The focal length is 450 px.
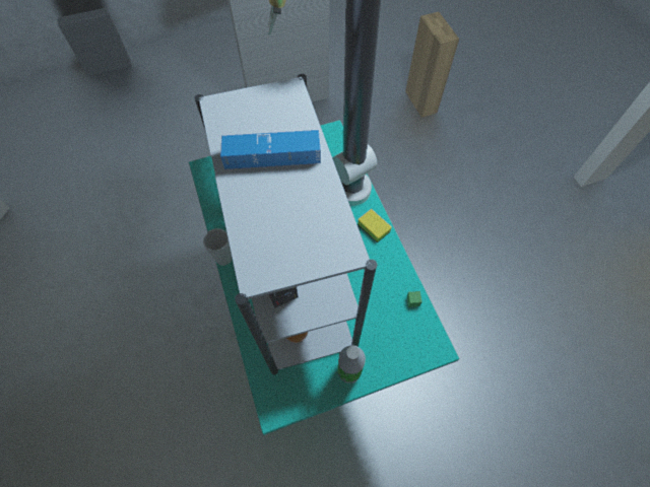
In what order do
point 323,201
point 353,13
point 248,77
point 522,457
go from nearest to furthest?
point 323,201, point 353,13, point 522,457, point 248,77

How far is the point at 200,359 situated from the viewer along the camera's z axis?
6.908 feet

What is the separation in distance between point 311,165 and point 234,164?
0.474ft

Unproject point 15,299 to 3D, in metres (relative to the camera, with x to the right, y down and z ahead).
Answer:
(-1.548, 0.282, 2.250)

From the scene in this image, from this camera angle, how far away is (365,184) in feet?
4.710

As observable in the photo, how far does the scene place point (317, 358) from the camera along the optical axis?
120.4 centimetres

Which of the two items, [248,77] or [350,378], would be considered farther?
[248,77]

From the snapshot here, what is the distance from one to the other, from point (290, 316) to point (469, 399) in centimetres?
137.3

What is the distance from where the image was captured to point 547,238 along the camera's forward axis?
2403 mm

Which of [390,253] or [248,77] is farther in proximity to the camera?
[248,77]

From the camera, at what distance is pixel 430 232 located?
2.424m

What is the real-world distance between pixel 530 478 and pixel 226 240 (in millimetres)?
1608

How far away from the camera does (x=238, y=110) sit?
921mm

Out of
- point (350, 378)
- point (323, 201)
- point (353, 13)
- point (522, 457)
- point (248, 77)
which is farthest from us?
point (248, 77)

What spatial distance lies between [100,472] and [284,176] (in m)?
1.737

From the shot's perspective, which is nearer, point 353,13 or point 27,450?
point 353,13

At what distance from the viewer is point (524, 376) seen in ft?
6.767

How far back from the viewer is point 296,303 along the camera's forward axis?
996 mm

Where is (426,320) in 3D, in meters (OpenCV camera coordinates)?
(0.283, 0.215, 1.258)

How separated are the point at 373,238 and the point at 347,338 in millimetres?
325

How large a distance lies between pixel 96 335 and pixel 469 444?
1784 millimetres

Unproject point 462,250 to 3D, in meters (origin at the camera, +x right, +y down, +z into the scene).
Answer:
(0.726, 0.035, 2.374)

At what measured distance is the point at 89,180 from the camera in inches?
102.28
